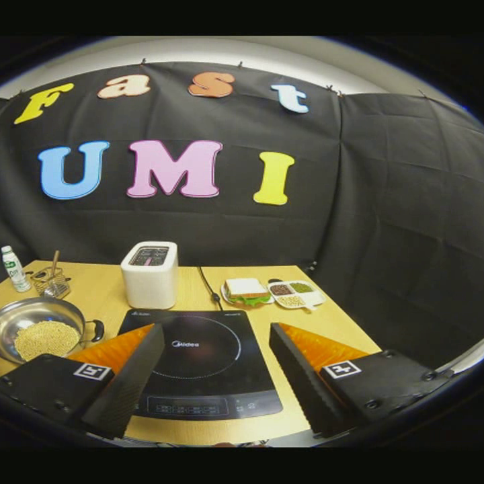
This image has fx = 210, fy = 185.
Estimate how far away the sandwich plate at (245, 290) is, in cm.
55.7
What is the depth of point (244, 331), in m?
0.374
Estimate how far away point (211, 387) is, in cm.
24.0
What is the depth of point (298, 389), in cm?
7.8
